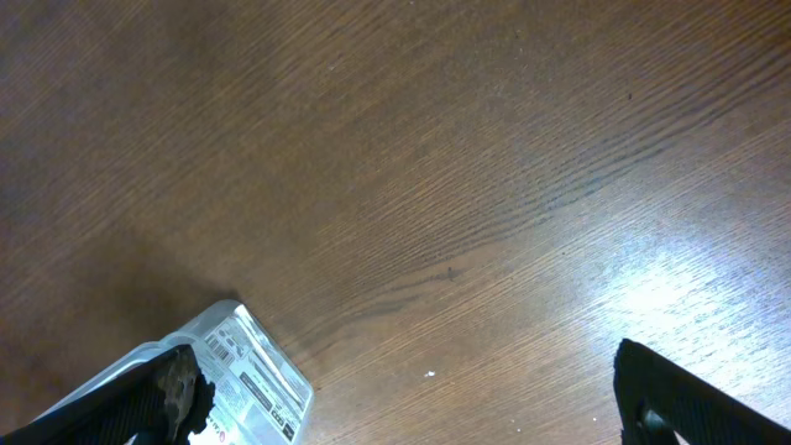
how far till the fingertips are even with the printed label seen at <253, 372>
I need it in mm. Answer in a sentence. The forward distance from the fingertips along the gripper's axis to the printed label seen at <253, 372> is 131mm.
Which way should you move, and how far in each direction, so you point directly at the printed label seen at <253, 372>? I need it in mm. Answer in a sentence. The lateral and vertical move bringing the gripper in line with the printed label seen at <253, 372> is 94mm to the left and 134mm down.
